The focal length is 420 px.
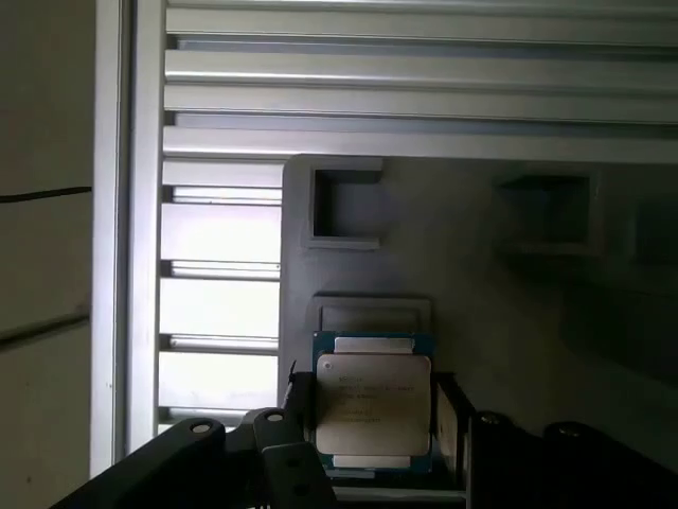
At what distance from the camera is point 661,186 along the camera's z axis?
211mm

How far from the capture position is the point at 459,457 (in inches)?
4.57

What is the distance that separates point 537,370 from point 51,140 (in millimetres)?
1222

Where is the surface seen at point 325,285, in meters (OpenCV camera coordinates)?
(-0.007, 0.013, 0.213)

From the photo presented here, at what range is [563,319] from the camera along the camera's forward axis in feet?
0.70

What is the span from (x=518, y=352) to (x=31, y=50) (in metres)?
1.32

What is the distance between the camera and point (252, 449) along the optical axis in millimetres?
104

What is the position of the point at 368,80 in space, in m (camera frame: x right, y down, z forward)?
(0.015, -0.093, 0.217)

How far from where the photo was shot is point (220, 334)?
8.77 inches

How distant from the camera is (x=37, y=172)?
3.421ft

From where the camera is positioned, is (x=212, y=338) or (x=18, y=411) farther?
(x=18, y=411)

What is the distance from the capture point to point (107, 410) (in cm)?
22.3

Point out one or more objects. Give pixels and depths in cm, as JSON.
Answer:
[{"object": "cpu", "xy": [372, 403], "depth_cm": 15.3}, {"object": "shallow rectangular pocket", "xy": [370, 315], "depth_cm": 20.2}]

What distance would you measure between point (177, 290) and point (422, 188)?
0.14 m

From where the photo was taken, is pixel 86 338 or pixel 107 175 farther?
pixel 86 338

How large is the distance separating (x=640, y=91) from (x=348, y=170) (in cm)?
16.4

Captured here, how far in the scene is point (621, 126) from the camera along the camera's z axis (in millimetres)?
216

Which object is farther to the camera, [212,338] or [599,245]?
[212,338]
